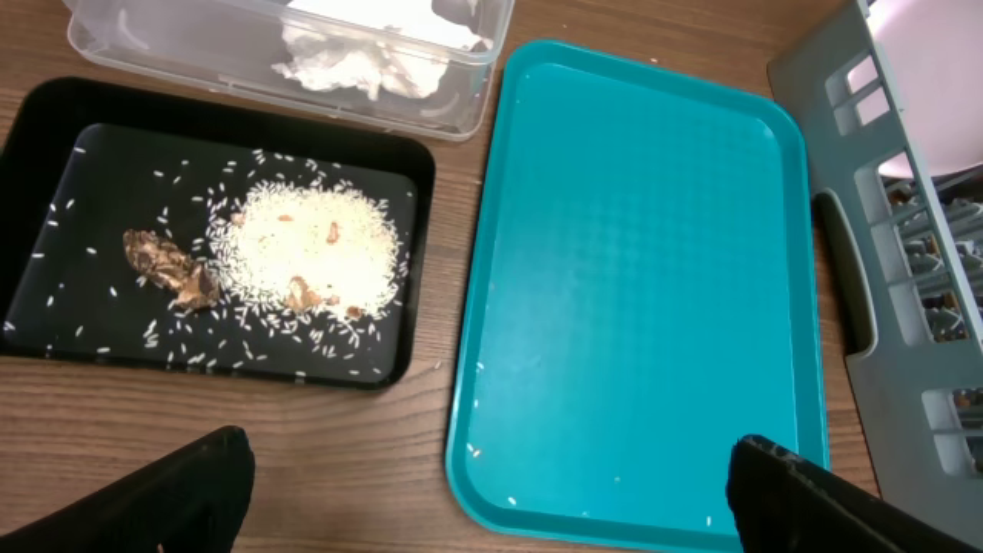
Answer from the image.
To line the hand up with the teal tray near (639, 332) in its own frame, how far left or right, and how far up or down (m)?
Shift 0.119 m right and 0.146 m down.
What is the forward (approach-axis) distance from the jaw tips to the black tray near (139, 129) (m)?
About 0.303 m, forward only.
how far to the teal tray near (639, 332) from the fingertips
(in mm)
That's about 332 mm.
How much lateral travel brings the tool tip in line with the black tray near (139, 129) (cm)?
26.1 cm left or so.
